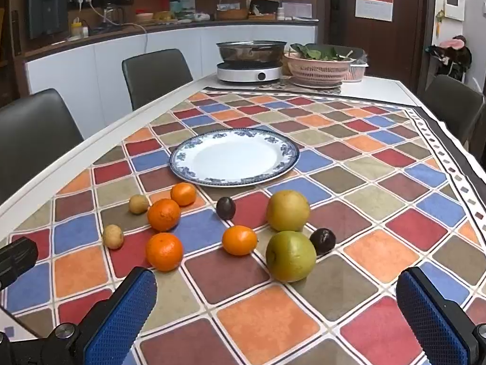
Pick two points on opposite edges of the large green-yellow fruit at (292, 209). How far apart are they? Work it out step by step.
Physical size: about 4.8 cm
Edge pixels: (266, 211), (309, 209)
Size in the image = sqrt((309 - 266)^2 + (211 - 209)^2) = 43 px
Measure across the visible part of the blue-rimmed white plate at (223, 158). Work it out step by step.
Physical size: about 21.4 cm
Edge pixels: (170, 161), (298, 154)
Size in the image = sqrt((298 - 170)^2 + (161 - 154)^2) = 128 px
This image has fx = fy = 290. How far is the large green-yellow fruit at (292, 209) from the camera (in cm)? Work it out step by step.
Distance = focal length * physical size / size in the image = 290 * 4.8 / 43 = 32.4 cm
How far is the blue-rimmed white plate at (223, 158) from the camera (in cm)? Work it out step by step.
Distance = focal length * physical size / size in the image = 290 * 21.4 / 128 = 48.5 cm
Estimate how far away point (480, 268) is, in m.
0.28
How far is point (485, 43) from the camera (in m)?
1.50
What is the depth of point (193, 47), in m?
1.95
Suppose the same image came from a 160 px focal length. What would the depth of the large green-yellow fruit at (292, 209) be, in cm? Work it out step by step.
Distance = focal length * physical size / size in the image = 160 * 4.8 / 43 = 17.9 cm
